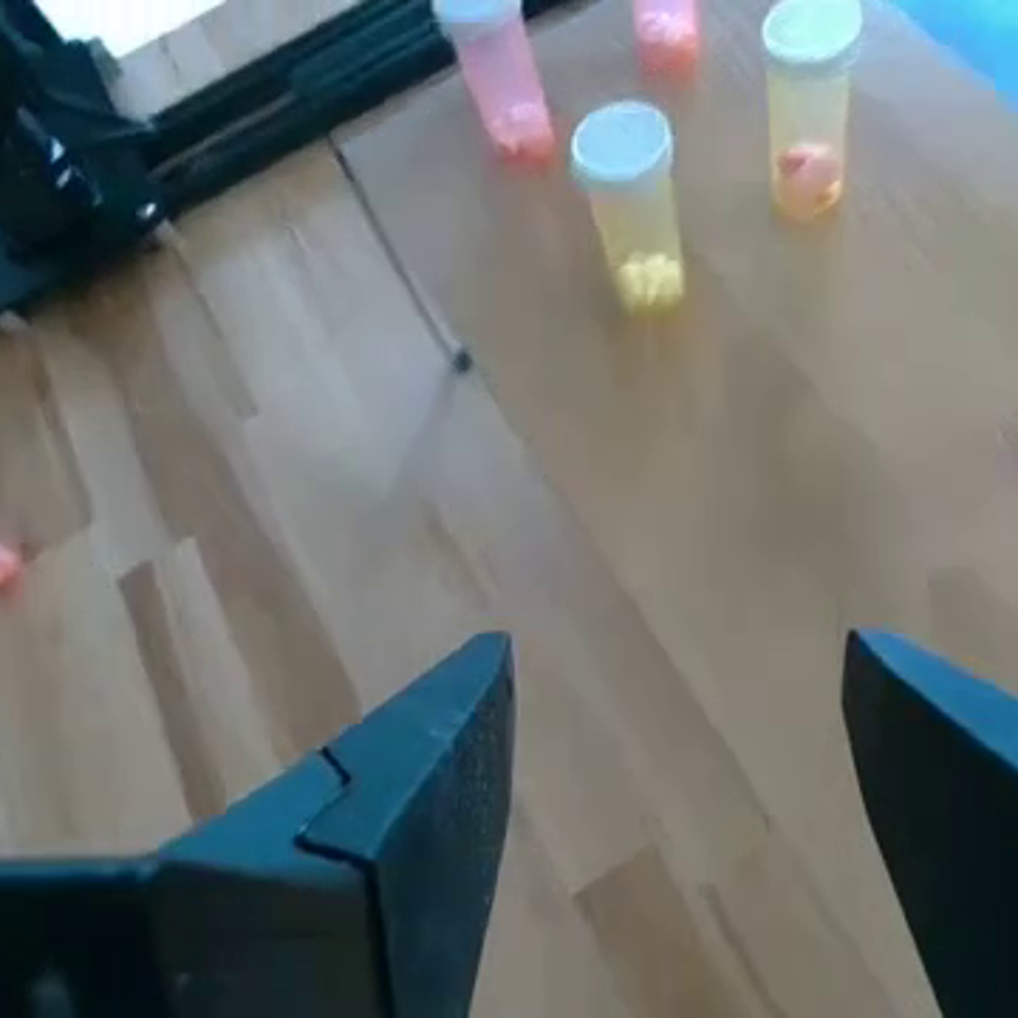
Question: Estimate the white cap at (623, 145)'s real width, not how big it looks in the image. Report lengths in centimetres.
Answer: 2.6 centimetres

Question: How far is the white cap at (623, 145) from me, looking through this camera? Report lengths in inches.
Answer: 9.4 inches

